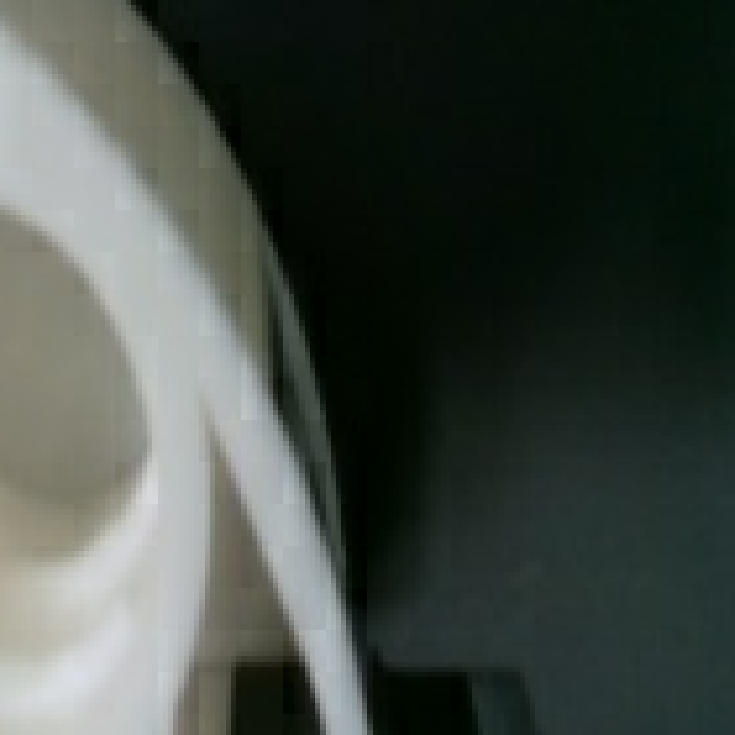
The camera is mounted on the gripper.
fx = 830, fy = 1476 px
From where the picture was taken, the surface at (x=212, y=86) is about 8.2 cm away.
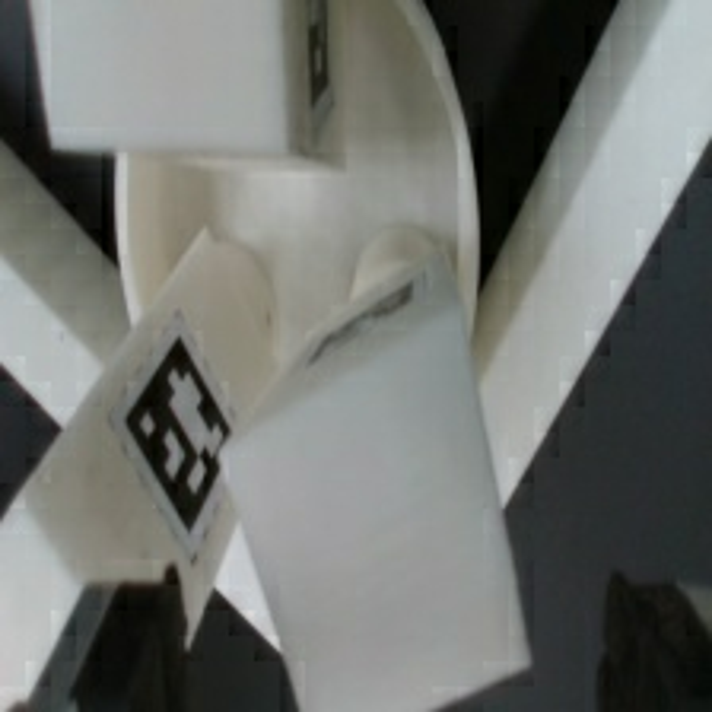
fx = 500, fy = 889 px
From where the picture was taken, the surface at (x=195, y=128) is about 7.0 cm away.
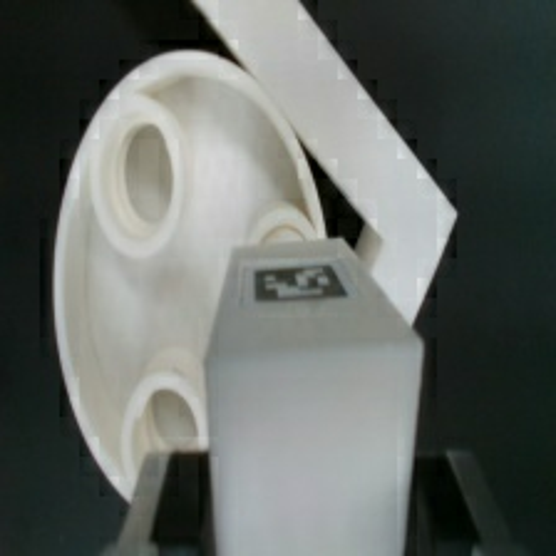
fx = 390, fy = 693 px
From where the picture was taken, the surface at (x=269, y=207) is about 16.4 cm away.
